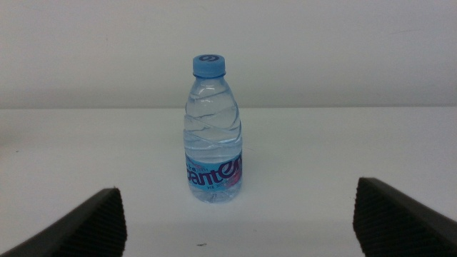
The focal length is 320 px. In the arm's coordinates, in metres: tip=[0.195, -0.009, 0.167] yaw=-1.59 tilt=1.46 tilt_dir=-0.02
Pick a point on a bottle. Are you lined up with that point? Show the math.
Bottle: pixel (213, 139)
Going straight down, the gripper lands: below the picture
Error right in the picture ≈ -0.020 m
Error up in the picture ≈ 0.189 m
Picture right, in the arm's axes = (cos(yaw), sin(yaw)) = (cos(-1.59), sin(-1.59)) = (-0.019, -1.000)
Picture up, in the arm's axes = (-sin(yaw), cos(yaw)) = (1.000, -0.019)
Move = error right × picture right + error up × picture up = -0.020 × (-0.019, -1.000) + 0.189 × (1.000, -0.019) = (0.189, 0.016) m
Goal = tip + move = (0.195, -0.009) + (0.189, 0.016) = (0.384, 0.007) m
Distance to move = √(0.189² + 0.016²) = 0.190 m
Lined up (within 0.02 m)? 0.190 ≥ 0.02, so no
